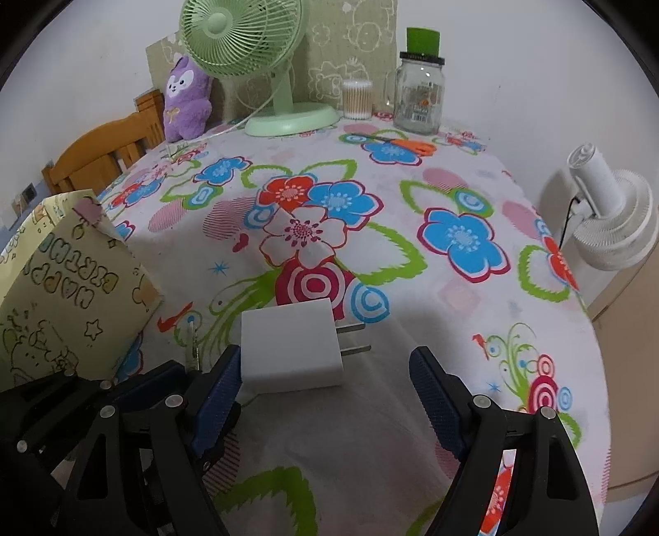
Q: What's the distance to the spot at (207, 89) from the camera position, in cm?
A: approx. 37.2 centimeters
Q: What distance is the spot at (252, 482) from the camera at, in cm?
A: approx. 8.8 centimeters
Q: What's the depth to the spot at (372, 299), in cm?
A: approx. 15.0 centimeters
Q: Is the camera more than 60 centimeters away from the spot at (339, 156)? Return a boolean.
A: false
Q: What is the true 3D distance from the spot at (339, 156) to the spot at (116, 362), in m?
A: approx. 0.302 meters
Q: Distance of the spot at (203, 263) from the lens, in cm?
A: approx. 17.8 centimeters
